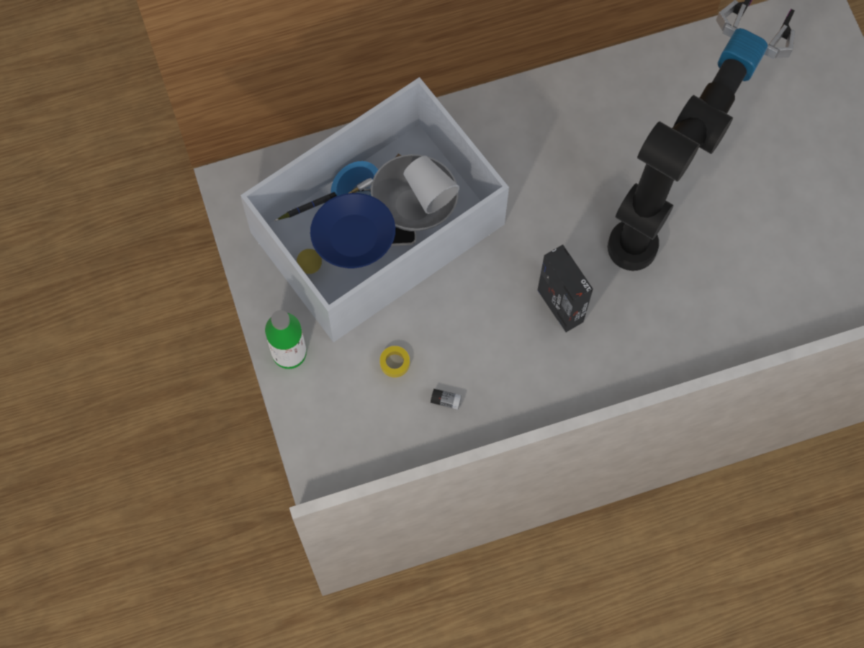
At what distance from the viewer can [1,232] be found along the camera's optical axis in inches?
144.83

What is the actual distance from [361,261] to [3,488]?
1182 mm

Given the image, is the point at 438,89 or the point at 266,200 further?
the point at 438,89

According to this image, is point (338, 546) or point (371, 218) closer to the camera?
point (371, 218)

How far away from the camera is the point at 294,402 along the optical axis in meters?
2.825

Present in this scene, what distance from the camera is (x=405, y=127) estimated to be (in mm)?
2961

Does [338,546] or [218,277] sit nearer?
[338,546]

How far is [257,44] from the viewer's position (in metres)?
3.308

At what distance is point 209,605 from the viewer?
3411 mm

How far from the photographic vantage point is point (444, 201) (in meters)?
2.834

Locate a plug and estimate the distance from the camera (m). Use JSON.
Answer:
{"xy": [362, 185], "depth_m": 2.820}

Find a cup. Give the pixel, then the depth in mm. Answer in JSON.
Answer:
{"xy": [430, 184], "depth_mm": 2775}

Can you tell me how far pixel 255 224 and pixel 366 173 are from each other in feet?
0.777

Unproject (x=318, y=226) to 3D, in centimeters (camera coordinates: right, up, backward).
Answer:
(-19.6, 16.8, -278.9)

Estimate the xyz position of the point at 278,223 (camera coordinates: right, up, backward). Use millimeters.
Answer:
(-279, 182, -2929)

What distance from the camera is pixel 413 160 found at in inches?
112.70

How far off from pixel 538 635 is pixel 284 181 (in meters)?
1.174

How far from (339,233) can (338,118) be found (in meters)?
1.002

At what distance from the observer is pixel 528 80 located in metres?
3.025
